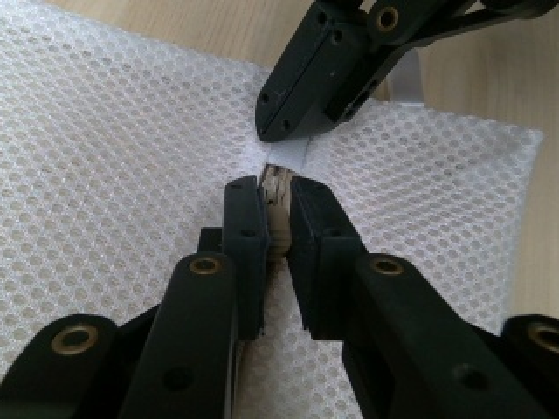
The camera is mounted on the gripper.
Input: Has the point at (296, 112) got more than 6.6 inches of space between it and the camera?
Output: No
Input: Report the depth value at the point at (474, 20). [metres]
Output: 0.083 metres
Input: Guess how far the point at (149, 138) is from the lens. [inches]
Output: 4.7 inches
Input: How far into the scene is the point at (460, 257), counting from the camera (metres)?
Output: 0.124 metres
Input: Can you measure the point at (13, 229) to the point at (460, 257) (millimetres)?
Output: 134 millimetres
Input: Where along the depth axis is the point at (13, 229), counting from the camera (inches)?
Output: 3.9 inches
